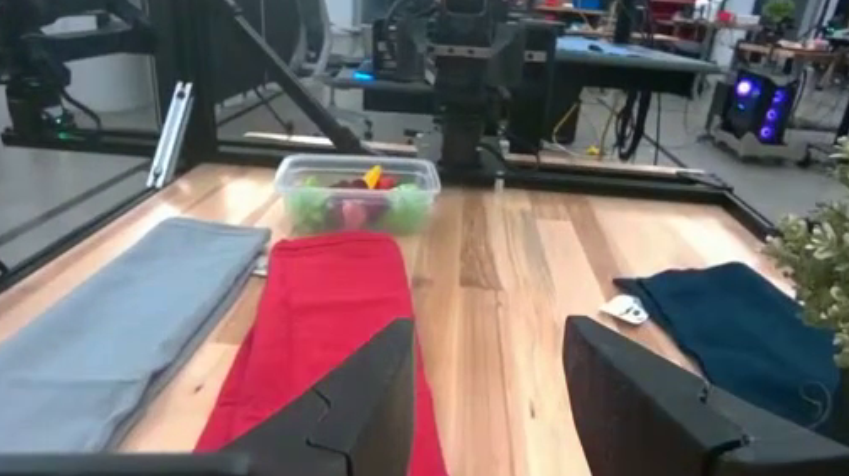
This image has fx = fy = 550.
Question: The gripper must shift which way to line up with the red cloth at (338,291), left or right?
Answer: I'm going with left.

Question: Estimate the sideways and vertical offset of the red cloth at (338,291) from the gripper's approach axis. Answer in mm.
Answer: Go 94 mm left and 139 mm down.

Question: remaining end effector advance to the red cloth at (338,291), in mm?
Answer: About 309 mm, forward only.

